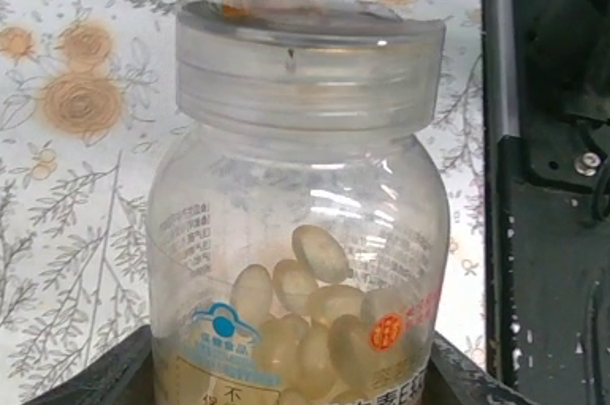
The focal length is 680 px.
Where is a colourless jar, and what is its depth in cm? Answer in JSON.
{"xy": [295, 198], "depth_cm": 9.2}
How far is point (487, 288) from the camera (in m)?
0.375
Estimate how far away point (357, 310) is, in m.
0.098
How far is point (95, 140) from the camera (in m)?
0.370
